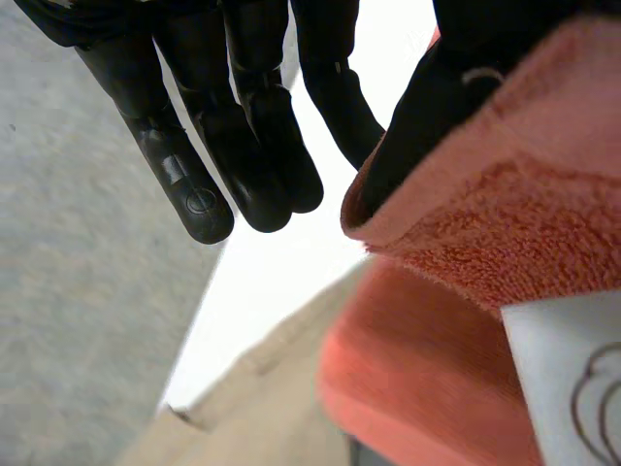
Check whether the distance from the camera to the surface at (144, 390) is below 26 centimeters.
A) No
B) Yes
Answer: A) No
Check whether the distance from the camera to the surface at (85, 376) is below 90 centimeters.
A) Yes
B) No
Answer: A) Yes
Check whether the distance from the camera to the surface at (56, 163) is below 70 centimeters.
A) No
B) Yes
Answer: B) Yes
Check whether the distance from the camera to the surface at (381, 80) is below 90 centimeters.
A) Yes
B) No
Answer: A) Yes
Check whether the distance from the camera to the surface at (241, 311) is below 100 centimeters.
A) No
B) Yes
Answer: B) Yes
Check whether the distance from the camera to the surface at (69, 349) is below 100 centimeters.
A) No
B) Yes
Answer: B) Yes
